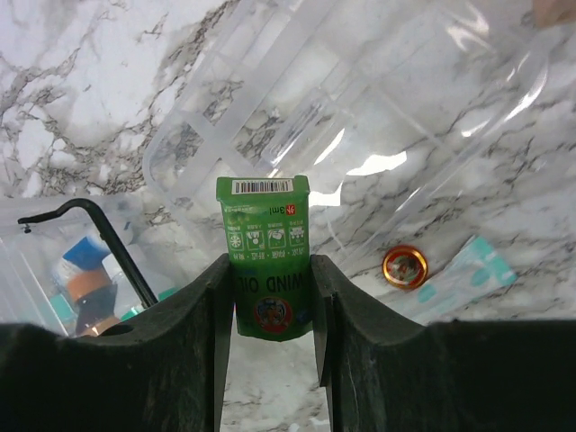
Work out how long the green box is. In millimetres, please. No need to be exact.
Roughly 60 mm.
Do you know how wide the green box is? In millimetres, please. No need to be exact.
Somewhere near 29 mm.
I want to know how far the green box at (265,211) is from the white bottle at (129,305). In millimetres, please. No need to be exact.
approx 171 mm
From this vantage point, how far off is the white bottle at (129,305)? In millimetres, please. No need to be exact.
The depth is 245 mm.
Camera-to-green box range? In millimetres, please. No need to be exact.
Roughly 125 mm.
